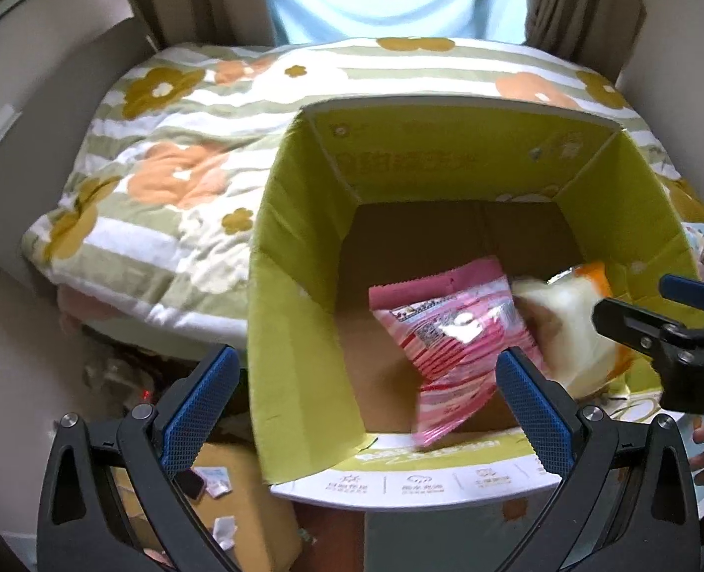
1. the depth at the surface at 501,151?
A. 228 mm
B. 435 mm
A. 228 mm
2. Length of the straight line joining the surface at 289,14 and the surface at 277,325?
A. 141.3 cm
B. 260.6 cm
A. 141.3 cm
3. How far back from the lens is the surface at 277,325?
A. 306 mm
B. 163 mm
B. 163 mm
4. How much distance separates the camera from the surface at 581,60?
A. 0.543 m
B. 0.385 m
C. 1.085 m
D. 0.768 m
D. 0.768 m
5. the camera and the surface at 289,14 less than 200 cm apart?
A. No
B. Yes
B. Yes
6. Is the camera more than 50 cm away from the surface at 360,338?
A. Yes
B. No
B. No
